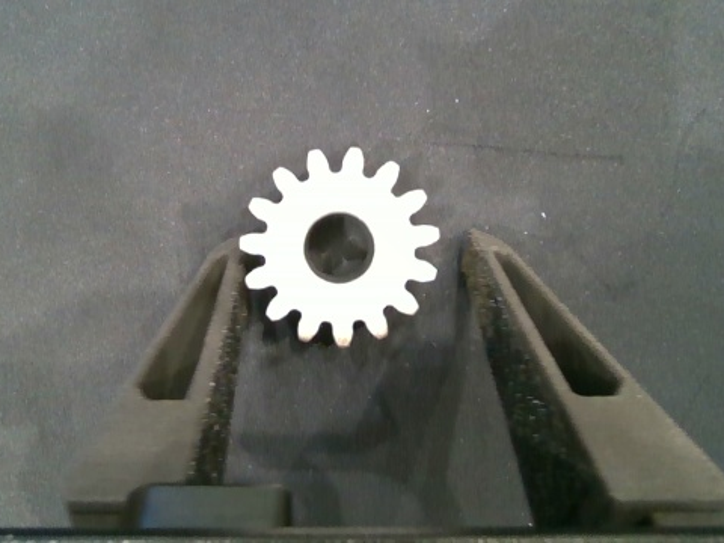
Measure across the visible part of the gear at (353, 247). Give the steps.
Physical size ≈ 3.7 cm
Opposite edges: (240, 247), (417, 247)
Apparent size = 417 - 240 = 177 px
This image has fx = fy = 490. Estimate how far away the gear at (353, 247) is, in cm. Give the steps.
Depth = focal length · physical size / apparent size = 490 · 3.7 / 177 = 10.2 cm
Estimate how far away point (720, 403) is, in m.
0.13
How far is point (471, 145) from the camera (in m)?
0.12
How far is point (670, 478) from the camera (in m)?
0.06
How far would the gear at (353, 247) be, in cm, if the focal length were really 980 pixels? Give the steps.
Depth = focal length · physical size / apparent size = 980 · 3.7 / 177 = 20.5 cm
